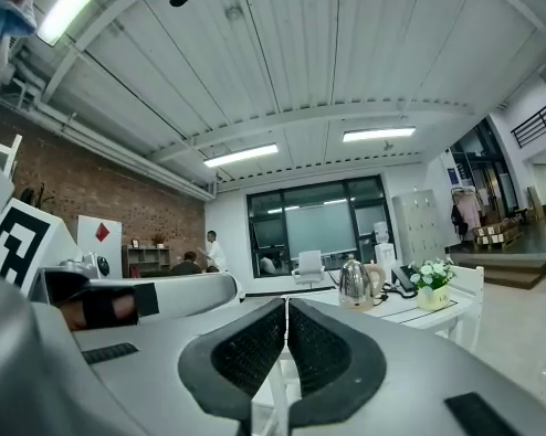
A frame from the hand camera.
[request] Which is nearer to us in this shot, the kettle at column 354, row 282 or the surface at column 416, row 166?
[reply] kettle at column 354, row 282
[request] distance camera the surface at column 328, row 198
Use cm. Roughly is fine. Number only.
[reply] 404
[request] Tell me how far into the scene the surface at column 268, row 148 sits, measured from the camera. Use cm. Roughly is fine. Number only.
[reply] 234
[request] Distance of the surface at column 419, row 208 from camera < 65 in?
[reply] no
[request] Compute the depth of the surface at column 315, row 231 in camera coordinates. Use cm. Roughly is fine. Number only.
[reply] 399
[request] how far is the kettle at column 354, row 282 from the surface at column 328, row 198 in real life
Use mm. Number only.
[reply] 3674
